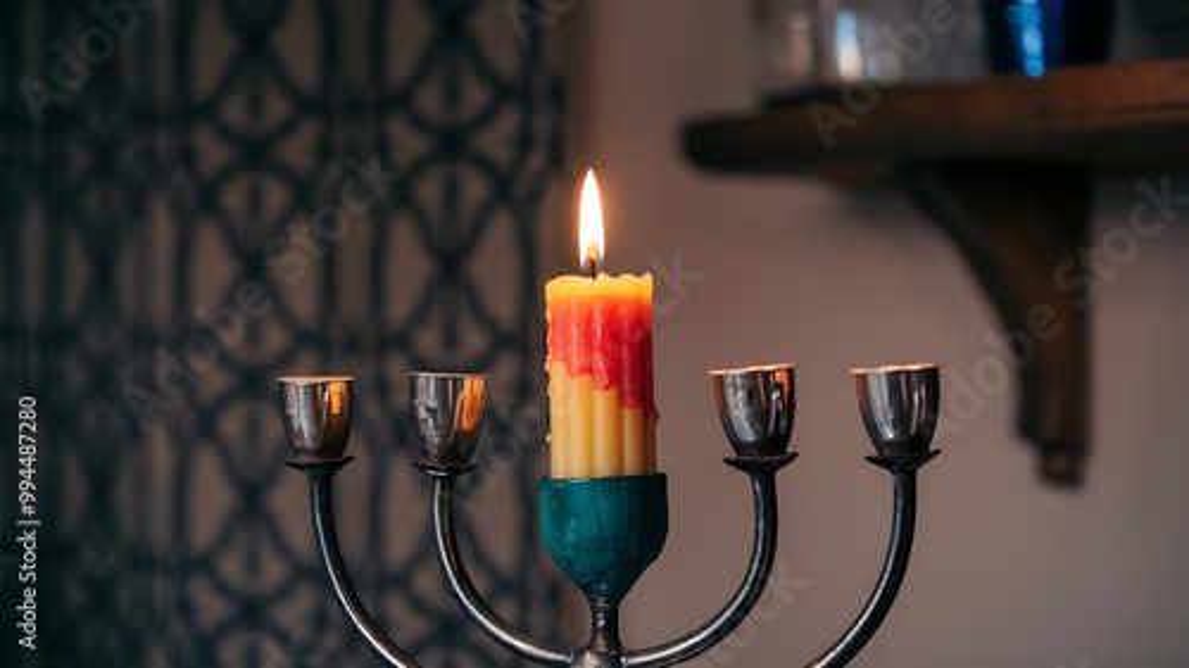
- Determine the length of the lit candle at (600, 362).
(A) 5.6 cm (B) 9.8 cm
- B
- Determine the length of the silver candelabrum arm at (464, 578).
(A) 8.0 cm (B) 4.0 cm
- A
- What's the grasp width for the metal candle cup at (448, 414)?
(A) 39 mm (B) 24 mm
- B
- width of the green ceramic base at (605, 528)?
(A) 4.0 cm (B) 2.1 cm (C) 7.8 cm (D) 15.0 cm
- A
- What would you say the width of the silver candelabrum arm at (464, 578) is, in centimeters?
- 0.8 cm
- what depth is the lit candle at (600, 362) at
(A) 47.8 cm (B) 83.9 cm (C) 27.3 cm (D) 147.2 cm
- B
